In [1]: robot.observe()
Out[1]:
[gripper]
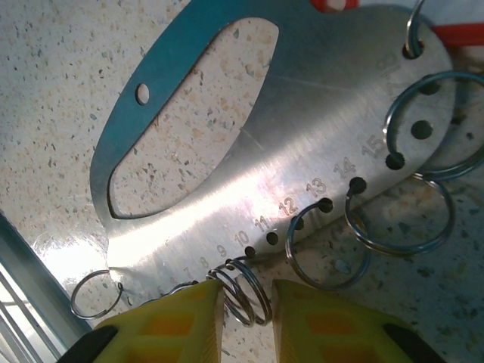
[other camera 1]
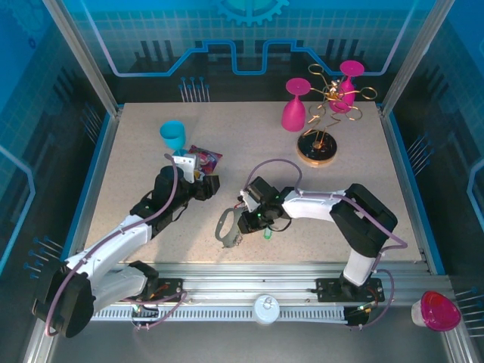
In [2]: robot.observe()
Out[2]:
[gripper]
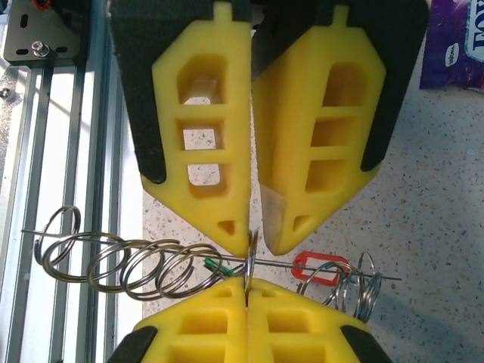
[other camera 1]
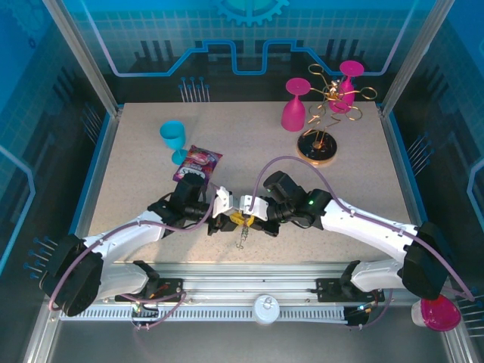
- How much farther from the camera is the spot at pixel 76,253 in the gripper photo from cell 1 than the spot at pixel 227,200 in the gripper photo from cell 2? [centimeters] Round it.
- 9 cm
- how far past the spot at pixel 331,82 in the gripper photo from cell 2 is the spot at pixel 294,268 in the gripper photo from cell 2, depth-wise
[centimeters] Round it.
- 14 cm
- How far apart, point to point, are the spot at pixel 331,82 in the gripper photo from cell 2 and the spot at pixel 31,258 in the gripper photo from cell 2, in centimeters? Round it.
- 25 cm
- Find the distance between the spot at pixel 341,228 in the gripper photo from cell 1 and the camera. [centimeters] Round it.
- 8 cm
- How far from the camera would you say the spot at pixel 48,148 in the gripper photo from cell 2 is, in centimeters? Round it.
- 25 cm
